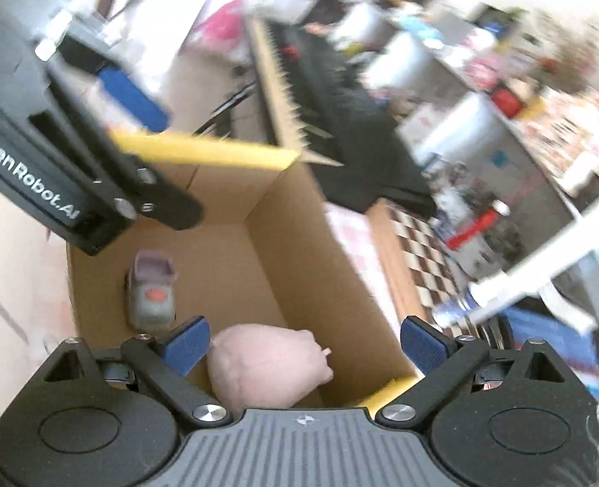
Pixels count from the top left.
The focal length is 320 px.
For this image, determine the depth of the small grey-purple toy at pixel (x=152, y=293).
The camera is 22.3 centimetres from the small grey-purple toy at pixel (x=152, y=293).
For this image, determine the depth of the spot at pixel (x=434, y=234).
The camera is 57.7 centimetres from the spot at pixel (x=434, y=234).
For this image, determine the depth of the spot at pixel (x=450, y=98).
The camera is 90.7 centimetres from the spot at pixel (x=450, y=98).
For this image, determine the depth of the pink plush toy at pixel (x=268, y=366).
The camera is 21.7 centimetres from the pink plush toy at pixel (x=268, y=366).
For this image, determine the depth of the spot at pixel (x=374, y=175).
The camera is 57.5 centimetres from the spot at pixel (x=374, y=175).
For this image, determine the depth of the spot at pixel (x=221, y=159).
The camera is 26.5 centimetres from the spot at pixel (x=221, y=159).
